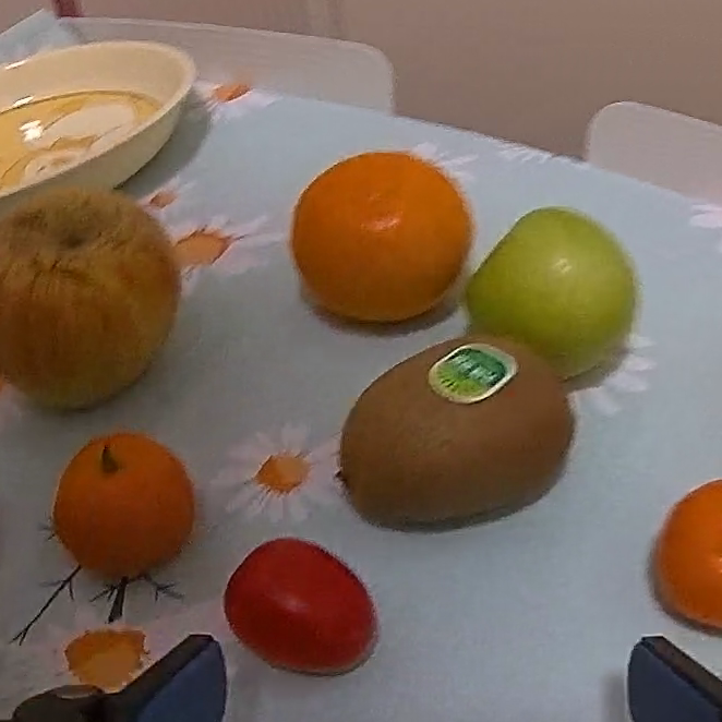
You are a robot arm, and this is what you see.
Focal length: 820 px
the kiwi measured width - 0.062 m
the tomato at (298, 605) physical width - 0.036 m
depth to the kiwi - 0.202 m
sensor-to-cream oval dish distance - 0.411 m
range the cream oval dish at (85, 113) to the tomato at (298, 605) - 0.365 m
